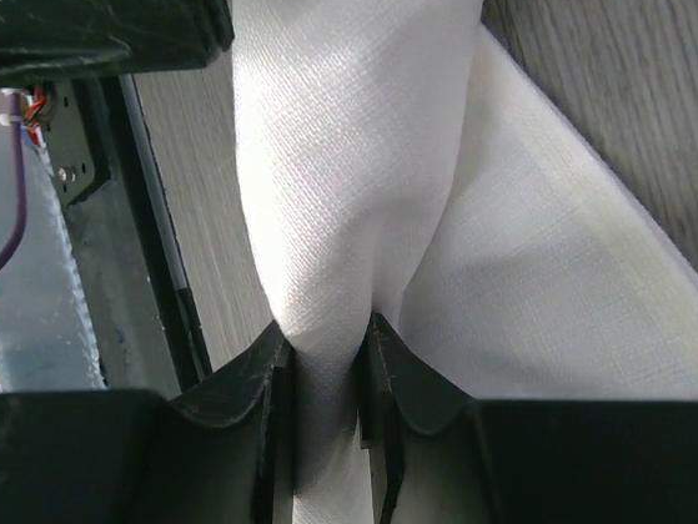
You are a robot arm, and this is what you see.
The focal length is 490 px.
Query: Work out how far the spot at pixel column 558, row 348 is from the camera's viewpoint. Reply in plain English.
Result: Somewhere near 116mm.
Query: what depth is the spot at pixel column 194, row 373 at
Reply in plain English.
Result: Roughly 271mm.
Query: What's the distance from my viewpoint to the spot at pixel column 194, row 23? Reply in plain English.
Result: It's about 66mm away.
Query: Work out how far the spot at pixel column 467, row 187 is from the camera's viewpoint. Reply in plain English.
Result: Close to 125mm.
